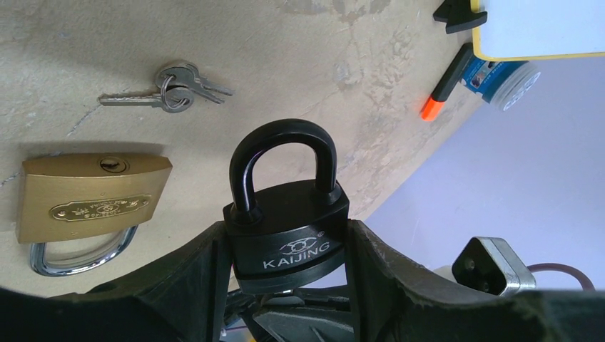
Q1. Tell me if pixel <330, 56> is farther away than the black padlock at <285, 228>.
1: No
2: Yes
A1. 2

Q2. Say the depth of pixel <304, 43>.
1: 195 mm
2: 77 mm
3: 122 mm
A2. 1

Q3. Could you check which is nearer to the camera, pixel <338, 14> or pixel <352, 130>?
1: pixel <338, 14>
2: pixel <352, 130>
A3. 1

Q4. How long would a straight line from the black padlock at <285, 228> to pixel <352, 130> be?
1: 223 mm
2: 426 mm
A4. 1

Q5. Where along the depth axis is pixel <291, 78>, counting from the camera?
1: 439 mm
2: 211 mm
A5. 2

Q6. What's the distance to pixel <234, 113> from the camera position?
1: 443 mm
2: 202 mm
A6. 2

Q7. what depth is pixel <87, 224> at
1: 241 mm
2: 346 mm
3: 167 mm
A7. 3

